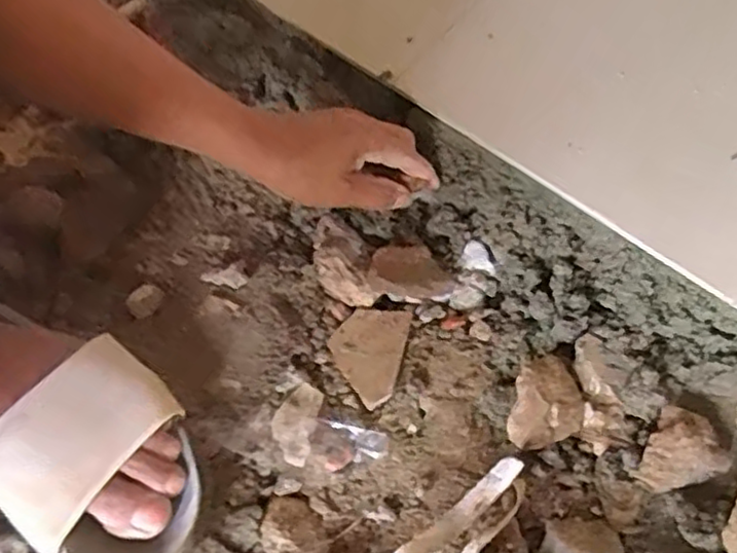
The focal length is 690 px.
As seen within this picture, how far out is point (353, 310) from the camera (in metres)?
0.540

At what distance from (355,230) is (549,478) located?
0.244 meters

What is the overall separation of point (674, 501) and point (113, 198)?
1.584 feet

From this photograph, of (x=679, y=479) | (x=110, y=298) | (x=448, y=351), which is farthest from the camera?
(x=110, y=298)

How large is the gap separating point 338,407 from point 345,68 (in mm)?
275

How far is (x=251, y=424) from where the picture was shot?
51.5 cm

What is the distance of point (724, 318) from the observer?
0.435 metres

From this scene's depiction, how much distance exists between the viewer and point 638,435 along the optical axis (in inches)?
17.58

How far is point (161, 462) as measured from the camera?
477 millimetres

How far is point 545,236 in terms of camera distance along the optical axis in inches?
19.66

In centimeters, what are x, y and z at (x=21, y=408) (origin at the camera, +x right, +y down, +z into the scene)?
(-20.5, 8.2, 47.0)

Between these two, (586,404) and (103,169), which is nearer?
(586,404)

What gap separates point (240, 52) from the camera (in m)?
0.614

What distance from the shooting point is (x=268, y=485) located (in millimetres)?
490

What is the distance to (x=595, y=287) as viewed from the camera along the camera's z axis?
493 mm

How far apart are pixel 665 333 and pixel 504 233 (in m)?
0.142

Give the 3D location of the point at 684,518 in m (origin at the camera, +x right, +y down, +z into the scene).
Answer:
(0.204, 0.158, 0.408)

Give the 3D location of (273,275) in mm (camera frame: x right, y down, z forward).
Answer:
(-68, 1, 557)

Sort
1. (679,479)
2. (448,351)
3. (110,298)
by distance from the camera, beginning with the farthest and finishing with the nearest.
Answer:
(110,298) → (448,351) → (679,479)

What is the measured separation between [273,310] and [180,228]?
10.8 cm

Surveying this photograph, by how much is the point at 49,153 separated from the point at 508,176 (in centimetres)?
36.1

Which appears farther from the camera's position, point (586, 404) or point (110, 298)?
point (110, 298)

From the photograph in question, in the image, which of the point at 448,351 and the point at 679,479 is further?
the point at 448,351
